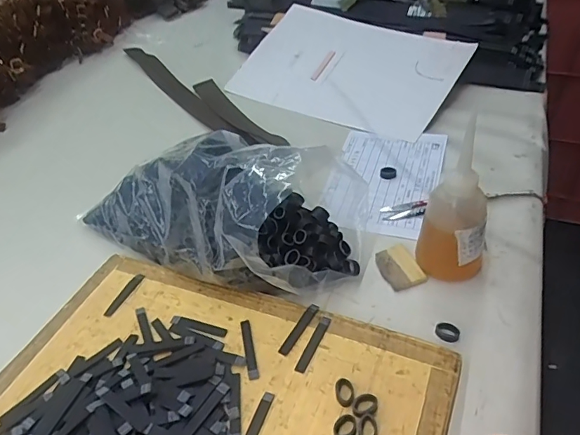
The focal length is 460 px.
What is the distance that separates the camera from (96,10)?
1012 millimetres

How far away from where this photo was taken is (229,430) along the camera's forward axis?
370 mm

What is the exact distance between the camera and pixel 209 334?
442 mm

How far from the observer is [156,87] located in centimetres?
86.4

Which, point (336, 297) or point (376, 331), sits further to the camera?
point (336, 297)

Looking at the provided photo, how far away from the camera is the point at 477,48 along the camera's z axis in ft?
2.555

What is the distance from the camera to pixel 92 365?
425mm

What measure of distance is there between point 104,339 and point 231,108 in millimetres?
460

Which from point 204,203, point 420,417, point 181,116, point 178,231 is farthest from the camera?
point 181,116

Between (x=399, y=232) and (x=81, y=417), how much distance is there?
37.0 centimetres

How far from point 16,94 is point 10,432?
695 mm

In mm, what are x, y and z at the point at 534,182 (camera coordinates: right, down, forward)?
(313, -45, 592)

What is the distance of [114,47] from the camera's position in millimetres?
1021

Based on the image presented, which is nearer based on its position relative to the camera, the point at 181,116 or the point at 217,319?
the point at 217,319

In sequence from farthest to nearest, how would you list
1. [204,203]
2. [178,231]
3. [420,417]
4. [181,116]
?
1. [181,116]
2. [178,231]
3. [204,203]
4. [420,417]

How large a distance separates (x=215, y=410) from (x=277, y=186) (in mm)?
192

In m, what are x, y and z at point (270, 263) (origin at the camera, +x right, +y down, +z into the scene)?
(-0.019, 0.046, 0.459)

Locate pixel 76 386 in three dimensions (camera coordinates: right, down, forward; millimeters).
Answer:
(-186, 147, 403)

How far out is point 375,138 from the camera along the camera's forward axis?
2.176 ft

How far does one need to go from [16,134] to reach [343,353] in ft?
2.279

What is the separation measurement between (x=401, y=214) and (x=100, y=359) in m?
0.363

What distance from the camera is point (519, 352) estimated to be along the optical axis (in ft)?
1.344

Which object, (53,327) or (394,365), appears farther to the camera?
(53,327)
